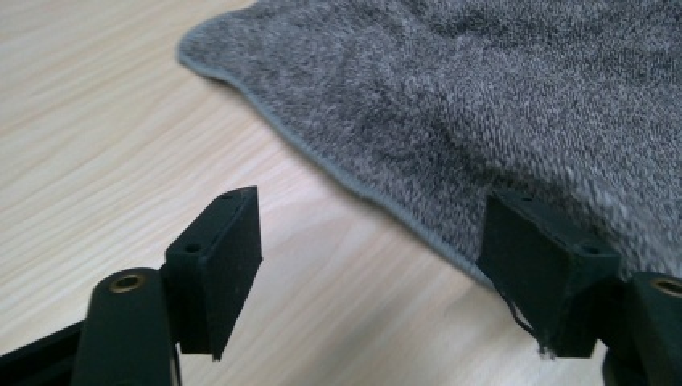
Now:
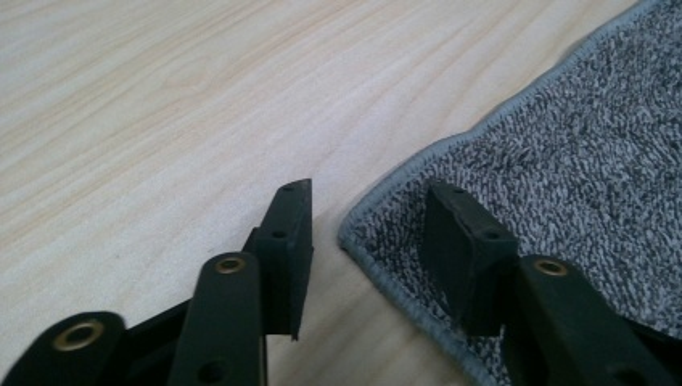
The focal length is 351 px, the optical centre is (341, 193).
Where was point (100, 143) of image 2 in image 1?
[134, 51]
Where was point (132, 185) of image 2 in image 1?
[151, 69]
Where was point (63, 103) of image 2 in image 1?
[115, 34]
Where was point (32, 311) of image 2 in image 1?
[98, 121]
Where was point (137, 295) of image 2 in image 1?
[151, 114]
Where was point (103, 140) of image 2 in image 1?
[136, 50]
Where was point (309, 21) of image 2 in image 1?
out of view
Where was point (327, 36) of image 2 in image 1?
out of view
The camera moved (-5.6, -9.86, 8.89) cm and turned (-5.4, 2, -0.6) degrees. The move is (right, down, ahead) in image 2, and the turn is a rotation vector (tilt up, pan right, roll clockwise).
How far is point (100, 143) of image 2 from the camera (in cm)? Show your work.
Match in image 1: (134, 51)
Lens distortion: small
With the camera's turn undone = (134, 51) rotated by (5.4, -2, 0.6) degrees = (109, 5)
Shift in y = 5 - 143 = -138 px
Pixels from centre = 5 - 193 = -188 px
Depth = (focal length * move down - pixels from centre * move ahead) / shift = (351 * (-9.86) - (-188) * 8.89) / (-138) = (-3460.86 - (-1671.32)) / (-138) = -1789.54 / (-138) = 13.0 cm
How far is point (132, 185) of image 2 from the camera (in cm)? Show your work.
Match in image 1: (151, 69)
Lens distortion: small
With the camera's turn undone = (151, 69) rotated by (5.4, -2, 0.6) degrees = (128, 25)
Shift in y = 25 - 185 = -160 px
Pixels from centre = 25 - 193 = -168 px
Depth = (focal length * move down - pixels from centre * move ahead) / shift = (351 * (-9.86) - (-168) * 8.89) / (-160) = (-3460.86 - (-1493.52)) / (-160) = -1967.34 / (-160) = 12.3 cm
